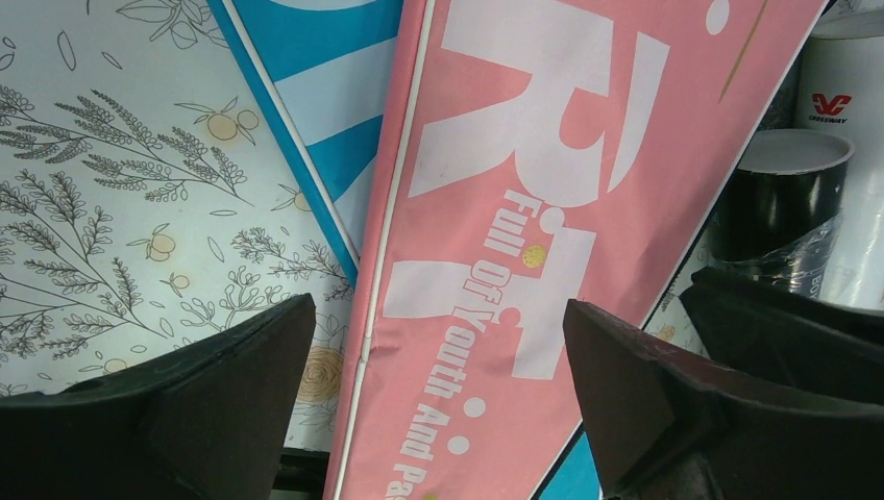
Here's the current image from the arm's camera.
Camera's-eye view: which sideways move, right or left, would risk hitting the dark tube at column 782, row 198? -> right
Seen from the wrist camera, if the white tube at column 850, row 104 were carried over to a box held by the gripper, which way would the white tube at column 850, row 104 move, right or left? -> left
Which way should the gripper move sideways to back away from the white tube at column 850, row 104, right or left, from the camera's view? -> left
